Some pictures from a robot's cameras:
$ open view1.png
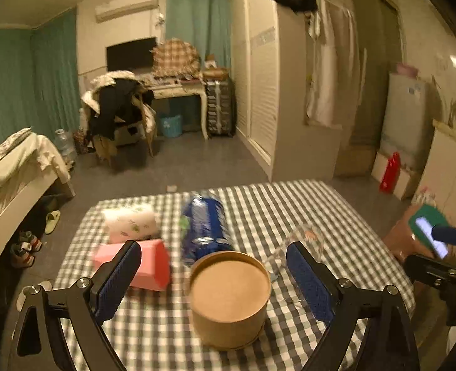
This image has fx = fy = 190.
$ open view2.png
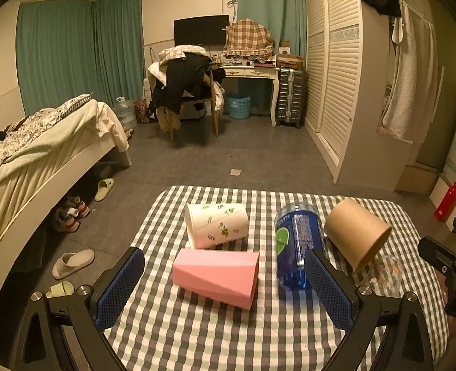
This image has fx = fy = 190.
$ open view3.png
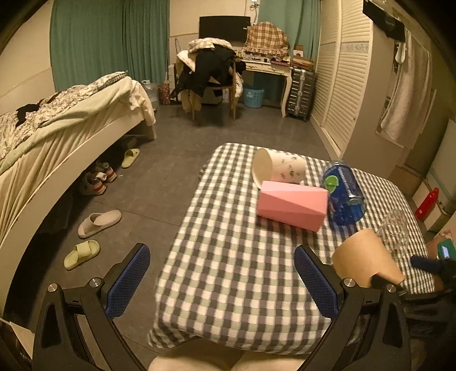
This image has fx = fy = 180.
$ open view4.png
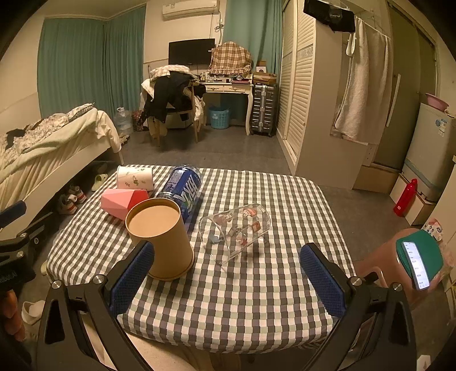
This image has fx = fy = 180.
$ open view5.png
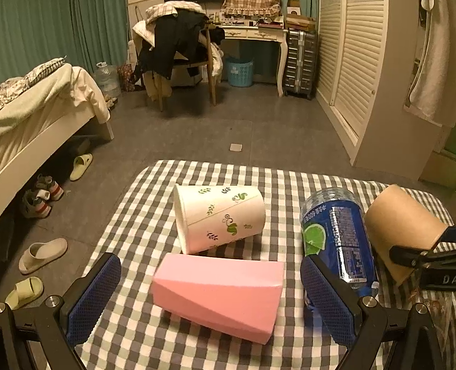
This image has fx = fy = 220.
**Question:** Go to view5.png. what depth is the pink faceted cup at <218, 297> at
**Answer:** 5.2 inches

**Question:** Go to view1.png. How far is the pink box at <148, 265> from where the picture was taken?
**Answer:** 7.4 inches

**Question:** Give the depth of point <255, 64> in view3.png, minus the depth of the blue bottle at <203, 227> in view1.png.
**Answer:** 56.0 inches

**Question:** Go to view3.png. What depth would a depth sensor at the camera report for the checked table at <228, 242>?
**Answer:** 8.9 inches

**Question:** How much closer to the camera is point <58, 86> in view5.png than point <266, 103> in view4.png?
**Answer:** 49.1 inches

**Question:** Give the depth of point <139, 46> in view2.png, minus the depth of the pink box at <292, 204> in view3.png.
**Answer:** 77.4 inches

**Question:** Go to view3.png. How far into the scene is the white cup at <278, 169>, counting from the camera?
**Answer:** 10.3 inches

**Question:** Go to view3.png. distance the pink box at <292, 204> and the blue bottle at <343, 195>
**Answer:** 3.8 inches

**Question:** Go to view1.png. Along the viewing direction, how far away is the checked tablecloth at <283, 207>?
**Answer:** 14.7 inches

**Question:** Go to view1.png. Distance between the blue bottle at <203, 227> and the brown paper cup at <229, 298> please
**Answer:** 4.3 inches

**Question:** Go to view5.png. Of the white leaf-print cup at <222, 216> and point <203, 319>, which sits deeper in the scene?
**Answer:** the white leaf-print cup at <222, 216>

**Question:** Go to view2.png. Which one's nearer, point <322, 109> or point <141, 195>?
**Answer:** point <141, 195>

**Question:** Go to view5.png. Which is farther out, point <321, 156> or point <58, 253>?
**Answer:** point <321, 156>

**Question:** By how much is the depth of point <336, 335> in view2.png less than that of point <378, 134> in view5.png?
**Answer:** 33.3 inches

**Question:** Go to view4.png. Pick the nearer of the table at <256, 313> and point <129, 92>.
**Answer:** the table at <256, 313>

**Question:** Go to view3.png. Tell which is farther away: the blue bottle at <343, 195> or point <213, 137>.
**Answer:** point <213, 137>

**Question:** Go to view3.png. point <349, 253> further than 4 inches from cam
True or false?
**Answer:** true

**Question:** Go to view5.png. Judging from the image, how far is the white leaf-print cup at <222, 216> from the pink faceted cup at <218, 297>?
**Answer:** 2.9 inches

